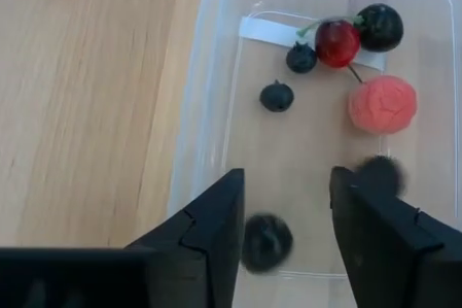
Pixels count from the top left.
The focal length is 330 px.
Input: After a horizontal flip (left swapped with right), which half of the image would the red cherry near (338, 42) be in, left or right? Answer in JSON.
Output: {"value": "left"}
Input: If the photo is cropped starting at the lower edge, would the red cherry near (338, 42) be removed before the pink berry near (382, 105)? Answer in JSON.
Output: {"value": "no"}
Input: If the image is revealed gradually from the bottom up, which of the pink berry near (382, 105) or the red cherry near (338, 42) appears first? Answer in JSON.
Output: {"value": "the pink berry"}
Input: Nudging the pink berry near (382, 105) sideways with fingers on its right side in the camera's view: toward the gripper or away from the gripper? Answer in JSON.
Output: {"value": "toward the gripper"}
